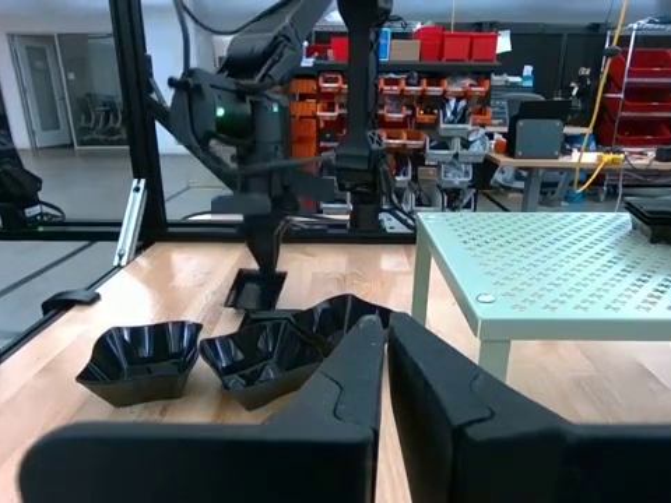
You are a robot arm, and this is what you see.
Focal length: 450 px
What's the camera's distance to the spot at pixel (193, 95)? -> 43.2 cm.
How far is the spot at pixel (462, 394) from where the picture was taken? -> I'd estimate 6.6 cm.
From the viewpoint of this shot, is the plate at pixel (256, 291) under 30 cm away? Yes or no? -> no
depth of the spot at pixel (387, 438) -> Approximately 33.4 cm.
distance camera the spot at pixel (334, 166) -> Approximately 71.3 cm.
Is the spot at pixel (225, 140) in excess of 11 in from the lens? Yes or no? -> yes
